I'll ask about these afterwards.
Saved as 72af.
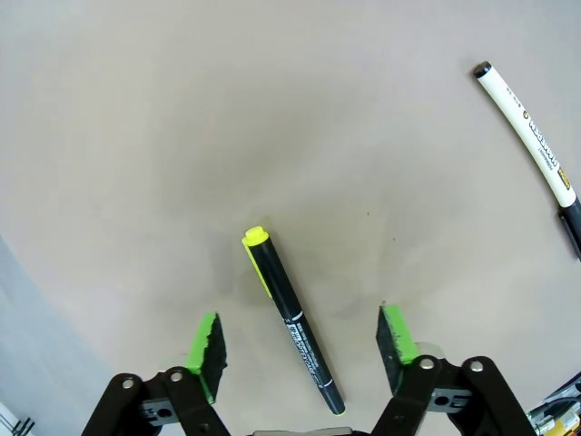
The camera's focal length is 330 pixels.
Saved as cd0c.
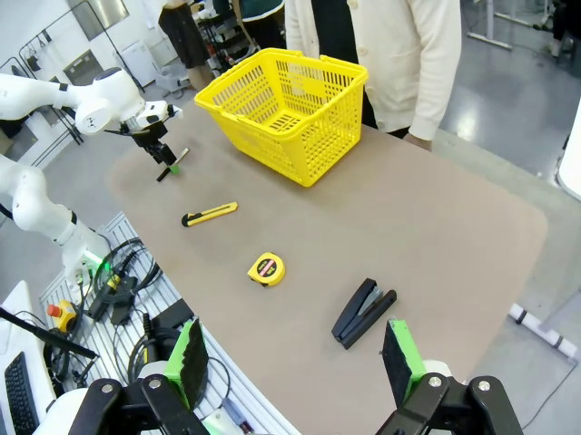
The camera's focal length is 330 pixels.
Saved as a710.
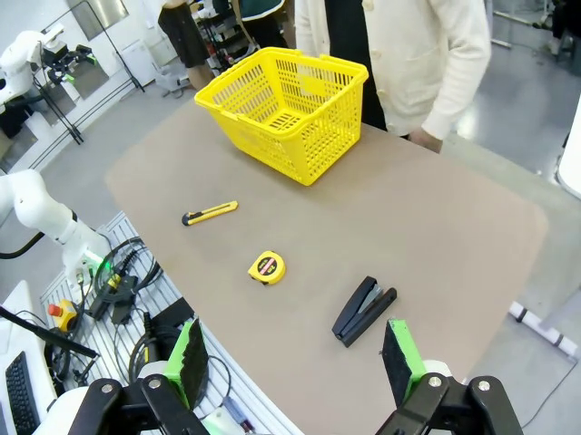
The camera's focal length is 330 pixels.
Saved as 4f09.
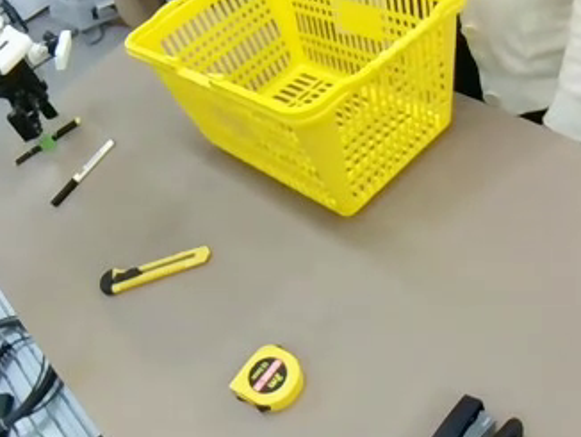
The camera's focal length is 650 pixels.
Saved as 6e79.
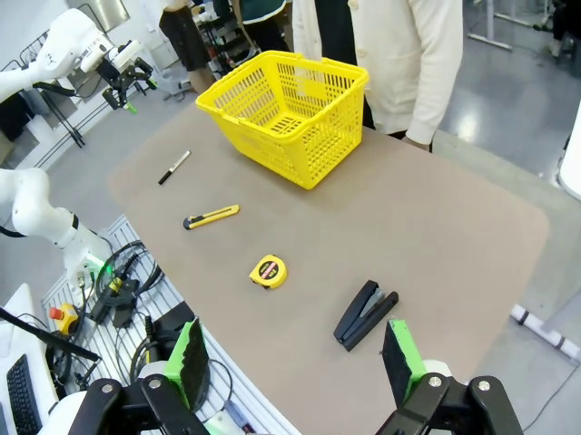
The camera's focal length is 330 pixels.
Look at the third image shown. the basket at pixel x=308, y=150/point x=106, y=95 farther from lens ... point x=106, y=95
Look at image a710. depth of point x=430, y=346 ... 18.2 in
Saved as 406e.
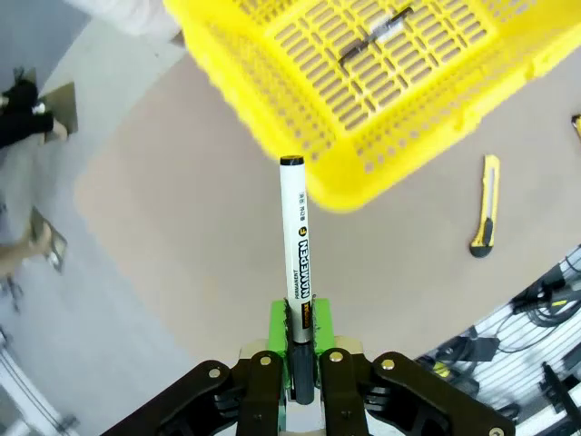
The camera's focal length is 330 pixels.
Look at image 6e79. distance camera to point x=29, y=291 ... 38.1 in
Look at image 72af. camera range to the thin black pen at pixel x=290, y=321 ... 6.2 in
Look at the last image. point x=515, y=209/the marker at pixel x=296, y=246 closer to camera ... the marker at pixel x=296, y=246
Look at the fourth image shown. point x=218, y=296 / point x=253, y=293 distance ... 1.7 in
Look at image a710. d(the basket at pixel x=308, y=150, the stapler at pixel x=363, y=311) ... 12.5 in
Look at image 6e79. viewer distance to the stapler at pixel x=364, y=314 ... 19.8 in
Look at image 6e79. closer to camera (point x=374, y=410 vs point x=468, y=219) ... point x=374, y=410
